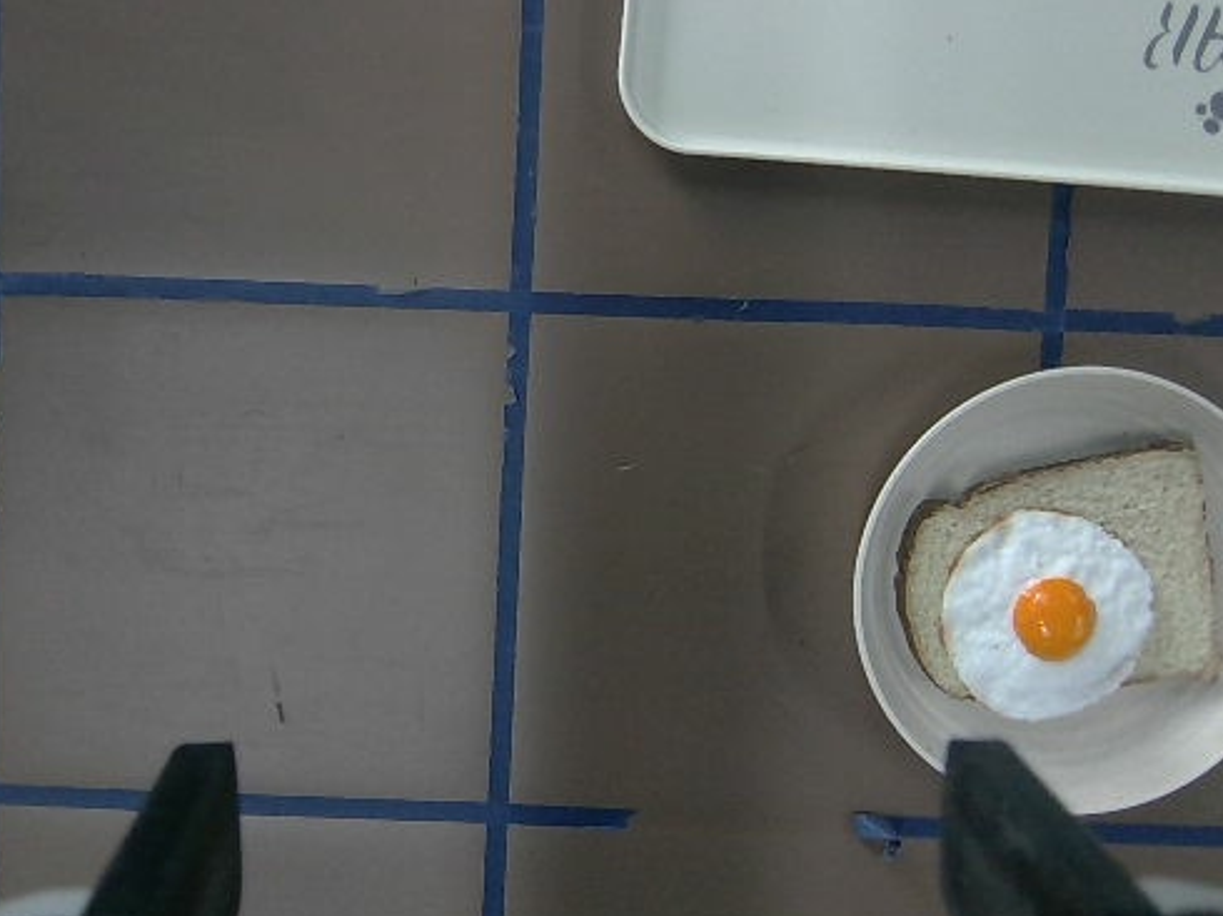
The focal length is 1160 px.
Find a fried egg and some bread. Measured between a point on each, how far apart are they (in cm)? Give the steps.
Fried egg: pixel (1047, 615), depth ≈ 49.7 cm
Bread: pixel (1141, 495), depth ≈ 50.6 cm
Offset across the image ≈ 6.8 cm
Depth offset = 50.6 − 49.7 = 0.9 cm
Distance = √(offset across the image² + depth offset²) = √(6.8² + 0.9²) = 6.9 cm
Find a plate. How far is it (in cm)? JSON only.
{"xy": [1109, 757], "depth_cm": 52.0}
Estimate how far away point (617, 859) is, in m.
0.539
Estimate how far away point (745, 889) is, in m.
0.540
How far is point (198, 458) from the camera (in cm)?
52.6
